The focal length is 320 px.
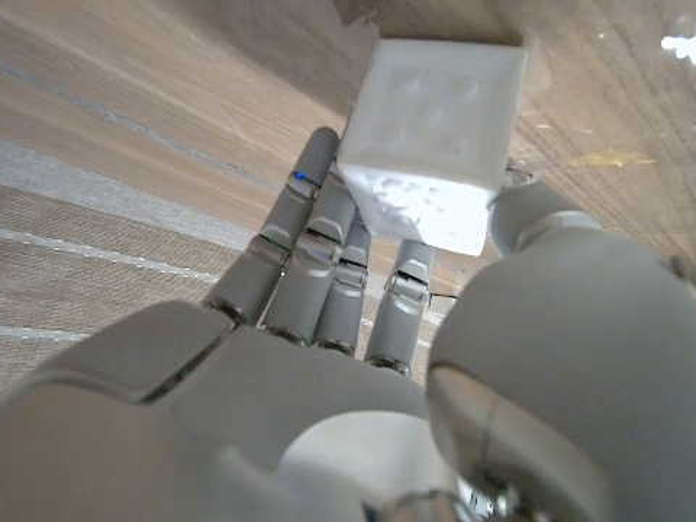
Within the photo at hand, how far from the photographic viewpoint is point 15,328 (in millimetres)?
382

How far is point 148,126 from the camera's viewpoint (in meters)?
0.26

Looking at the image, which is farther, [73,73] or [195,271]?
[195,271]

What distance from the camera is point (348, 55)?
135 millimetres

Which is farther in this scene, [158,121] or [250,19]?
[158,121]

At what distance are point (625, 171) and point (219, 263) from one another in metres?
0.50

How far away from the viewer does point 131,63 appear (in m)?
0.18

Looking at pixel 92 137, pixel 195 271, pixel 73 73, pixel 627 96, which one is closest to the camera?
pixel 627 96

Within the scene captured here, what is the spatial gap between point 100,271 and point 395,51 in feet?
1.56

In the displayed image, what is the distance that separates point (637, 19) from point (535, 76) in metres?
0.03

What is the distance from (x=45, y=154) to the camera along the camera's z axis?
40.2cm

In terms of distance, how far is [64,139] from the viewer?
0.33 meters

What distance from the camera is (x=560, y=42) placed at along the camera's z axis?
0.346 ft

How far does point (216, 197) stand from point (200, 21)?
28.7 centimetres

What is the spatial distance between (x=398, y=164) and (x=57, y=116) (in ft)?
1.10

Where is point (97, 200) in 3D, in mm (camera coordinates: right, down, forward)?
(-329, -73, 431)

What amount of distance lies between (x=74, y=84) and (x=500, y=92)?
268mm

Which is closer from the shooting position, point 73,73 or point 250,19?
point 250,19

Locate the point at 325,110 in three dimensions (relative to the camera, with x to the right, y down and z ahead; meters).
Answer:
(-0.012, -0.075, 0.177)

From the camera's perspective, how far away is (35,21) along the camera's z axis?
0.17 m

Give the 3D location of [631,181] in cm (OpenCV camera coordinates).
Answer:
(14.7, -3.8, 16.5)

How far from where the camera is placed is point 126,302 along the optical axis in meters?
0.45

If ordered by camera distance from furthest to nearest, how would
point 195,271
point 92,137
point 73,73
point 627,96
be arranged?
point 195,271
point 92,137
point 73,73
point 627,96
